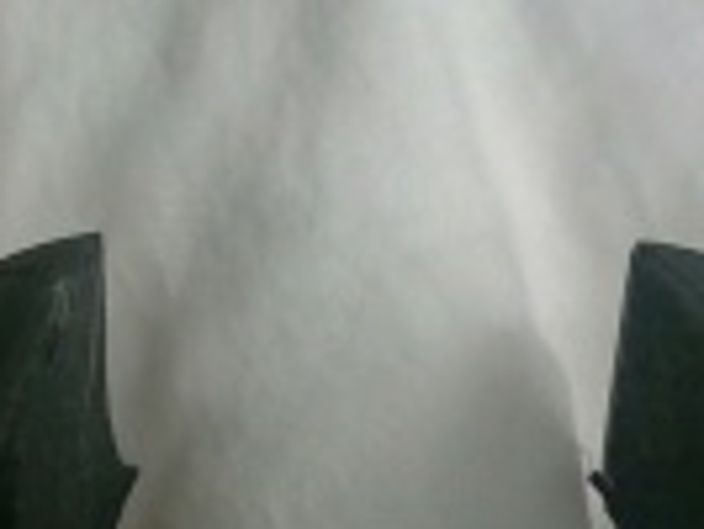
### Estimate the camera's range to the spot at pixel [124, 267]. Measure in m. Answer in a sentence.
The spot at pixel [124, 267] has a depth from the camera of 0.148 metres.

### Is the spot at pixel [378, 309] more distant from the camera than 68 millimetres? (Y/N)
Y

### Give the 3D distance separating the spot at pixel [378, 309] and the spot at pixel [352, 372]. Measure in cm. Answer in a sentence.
The spot at pixel [352, 372] lies at a distance from the spot at pixel [378, 309] of about 0.8 centimetres.

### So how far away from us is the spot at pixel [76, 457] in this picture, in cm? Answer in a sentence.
The camera sees the spot at pixel [76, 457] at a depth of 9.3 centimetres.

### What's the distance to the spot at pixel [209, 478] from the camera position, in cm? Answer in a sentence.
In camera coordinates, the spot at pixel [209, 478] has a depth of 12.3 centimetres.

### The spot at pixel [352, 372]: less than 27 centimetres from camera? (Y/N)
Y

